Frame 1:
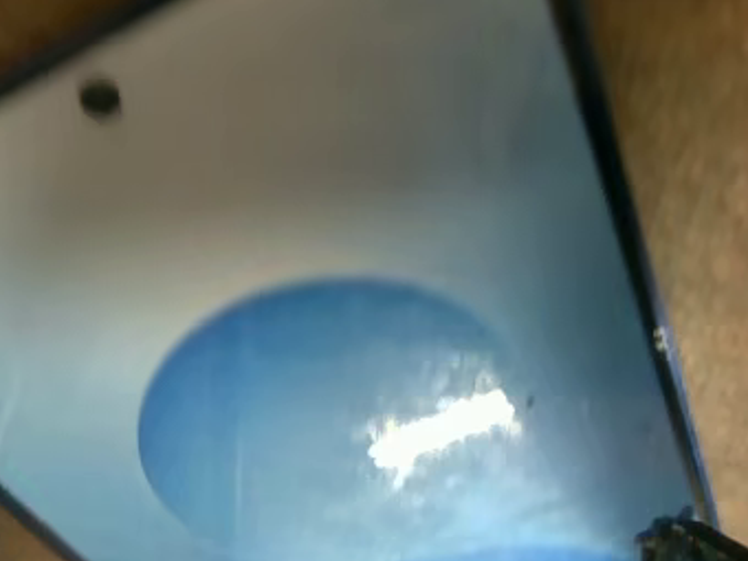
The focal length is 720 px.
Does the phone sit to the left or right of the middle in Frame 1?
left
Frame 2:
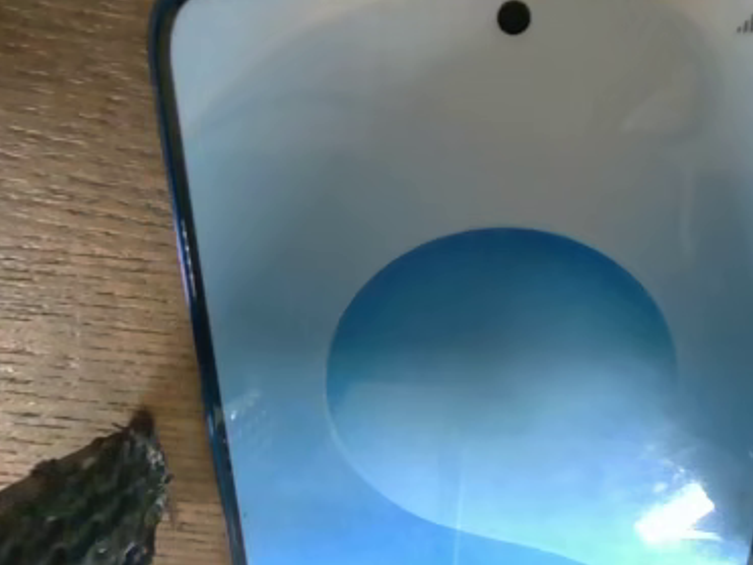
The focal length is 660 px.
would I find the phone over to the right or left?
right
